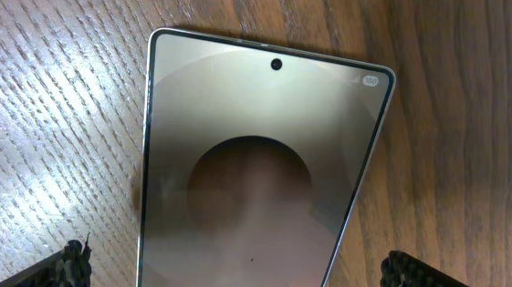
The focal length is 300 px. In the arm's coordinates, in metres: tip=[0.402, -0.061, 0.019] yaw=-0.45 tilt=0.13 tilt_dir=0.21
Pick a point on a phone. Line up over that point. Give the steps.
Phone: at (266, 111)
Where the gripper would land: (232, 220)
Offset right in the image ≈ 0.013 m
Offset up in the image ≈ 0.045 m
Image right, in the arm's axes = (cos(yaw), sin(yaw)) = (cos(-0.45), sin(-0.45)) = (0.900, -0.435)
Image up, in the arm's axes = (-sin(yaw), cos(yaw)) = (0.435, 0.900)
Move = offset right × image right + offset up × image up = 0.013 × (0.900, -0.435) + 0.045 × (0.435, 0.900) = (0.031, 0.035) m
Target = tip + move = (0.402, -0.061) + (0.031, 0.035) = (0.433, -0.026) m
Distance to move = √(0.031² + 0.035²) = 0.047 m
Lined up already (within 0.02 m)? 0.047 ≥ 0.02, so no
